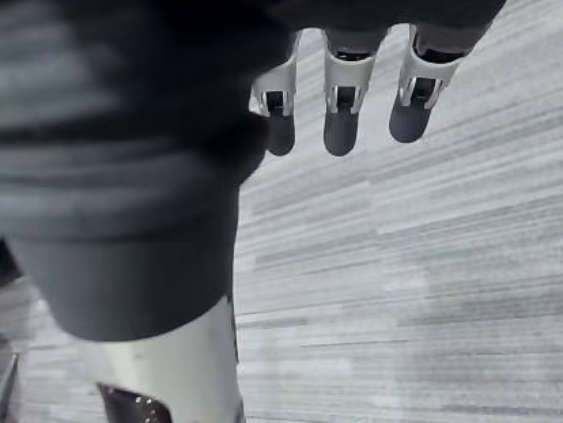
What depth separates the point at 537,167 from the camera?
57.8 centimetres

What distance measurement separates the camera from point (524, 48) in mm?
618

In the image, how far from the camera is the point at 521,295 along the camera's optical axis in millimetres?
564

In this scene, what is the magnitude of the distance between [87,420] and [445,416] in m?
1.156

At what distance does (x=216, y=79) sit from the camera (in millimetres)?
52

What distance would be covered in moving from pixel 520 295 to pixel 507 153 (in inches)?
8.19

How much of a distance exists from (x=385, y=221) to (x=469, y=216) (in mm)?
139

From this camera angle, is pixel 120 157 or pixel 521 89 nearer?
pixel 120 157

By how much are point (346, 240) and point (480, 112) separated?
0.306 meters

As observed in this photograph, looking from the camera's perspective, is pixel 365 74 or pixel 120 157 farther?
pixel 365 74

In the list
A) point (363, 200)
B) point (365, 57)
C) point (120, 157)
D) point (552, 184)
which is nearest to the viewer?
point (120, 157)

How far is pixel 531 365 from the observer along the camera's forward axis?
54.4 centimetres

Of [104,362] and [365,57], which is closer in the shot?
[104,362]

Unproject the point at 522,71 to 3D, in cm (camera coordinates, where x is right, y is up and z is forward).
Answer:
(35.9, 20.8, 61.3)

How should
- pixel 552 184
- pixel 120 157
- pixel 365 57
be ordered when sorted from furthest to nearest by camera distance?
pixel 552 184 > pixel 365 57 > pixel 120 157

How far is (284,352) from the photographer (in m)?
0.816

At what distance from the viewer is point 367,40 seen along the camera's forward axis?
0.343 ft

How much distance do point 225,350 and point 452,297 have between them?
2.041 ft

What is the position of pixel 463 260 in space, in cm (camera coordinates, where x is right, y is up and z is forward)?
(27.6, -7.5, 61.8)

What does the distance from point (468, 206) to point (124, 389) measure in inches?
25.35

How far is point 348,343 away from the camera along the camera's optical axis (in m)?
0.723

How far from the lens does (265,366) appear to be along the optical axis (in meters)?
0.844

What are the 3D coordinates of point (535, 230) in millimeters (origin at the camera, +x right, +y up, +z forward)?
(353, -27, 565)
